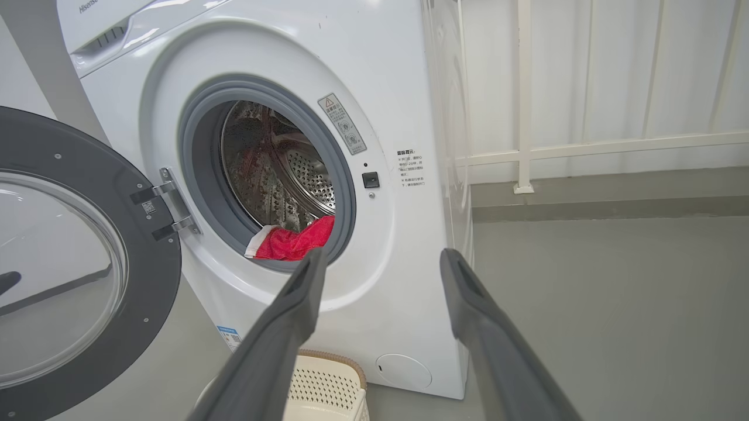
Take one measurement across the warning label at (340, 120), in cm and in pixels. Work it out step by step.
Physical size ≈ 7.8 cm
Edge pixels: (325, 96), (361, 151)
Size in the image = √((361 − 325)² + (151 − 96)²) = 66 px
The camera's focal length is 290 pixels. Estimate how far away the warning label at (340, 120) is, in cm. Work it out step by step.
Depth = focal length × physical size ÷ size in the image = 290 × 7.8 ÷ 66 = 34.3 cm
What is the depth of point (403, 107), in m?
0.30
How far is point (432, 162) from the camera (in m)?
0.32
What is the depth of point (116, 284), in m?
0.43
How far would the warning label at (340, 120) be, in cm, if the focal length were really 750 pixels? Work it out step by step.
Depth = focal length × physical size ÷ size in the image = 750 × 7.8 ÷ 66 = 88.6 cm
